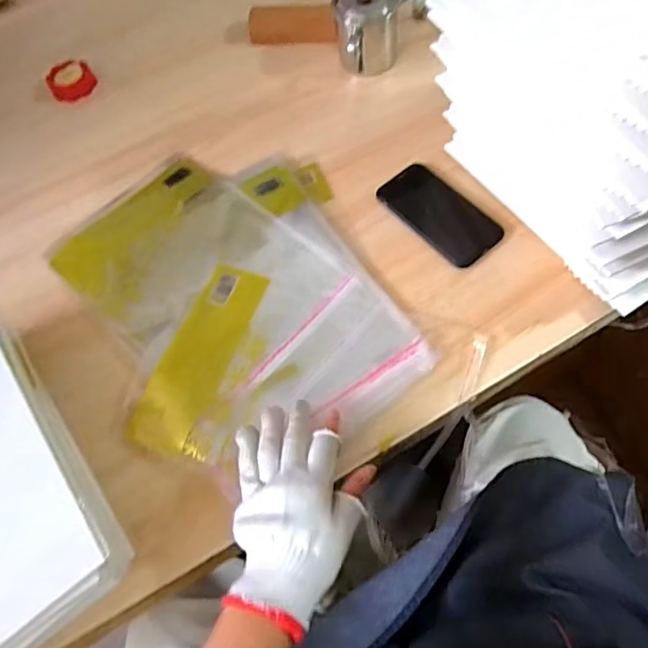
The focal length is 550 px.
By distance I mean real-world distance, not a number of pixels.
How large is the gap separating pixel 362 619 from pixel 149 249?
455mm

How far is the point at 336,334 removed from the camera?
58.9cm

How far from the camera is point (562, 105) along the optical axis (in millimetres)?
551

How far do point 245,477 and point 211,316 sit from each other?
19.3cm

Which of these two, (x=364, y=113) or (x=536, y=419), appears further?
(x=364, y=113)

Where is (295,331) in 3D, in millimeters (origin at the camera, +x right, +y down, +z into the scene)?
(-30, 6, 592)

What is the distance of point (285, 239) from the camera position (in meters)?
0.64

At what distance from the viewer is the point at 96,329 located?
61.9 cm

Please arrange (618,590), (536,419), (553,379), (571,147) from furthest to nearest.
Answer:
(553,379)
(536,419)
(571,147)
(618,590)

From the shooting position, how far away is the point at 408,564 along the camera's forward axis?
1.904ft

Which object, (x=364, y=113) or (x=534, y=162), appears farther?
(x=364, y=113)

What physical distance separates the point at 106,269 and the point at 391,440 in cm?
37.9

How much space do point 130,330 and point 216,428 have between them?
0.525ft

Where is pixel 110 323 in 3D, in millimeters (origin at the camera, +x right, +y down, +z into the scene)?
(-236, -3, 622)

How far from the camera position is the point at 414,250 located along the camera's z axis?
609 millimetres

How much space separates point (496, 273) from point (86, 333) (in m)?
0.46

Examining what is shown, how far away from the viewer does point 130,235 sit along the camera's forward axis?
65.6cm

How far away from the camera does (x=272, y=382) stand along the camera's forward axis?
0.57 meters

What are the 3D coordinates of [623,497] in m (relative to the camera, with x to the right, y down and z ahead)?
(0.315, 0.181, 0.576)

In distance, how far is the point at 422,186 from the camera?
0.78m

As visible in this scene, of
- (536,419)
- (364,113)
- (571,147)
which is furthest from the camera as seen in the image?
(364,113)

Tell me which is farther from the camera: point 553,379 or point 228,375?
point 553,379

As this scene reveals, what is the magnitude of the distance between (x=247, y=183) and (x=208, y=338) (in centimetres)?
20.6
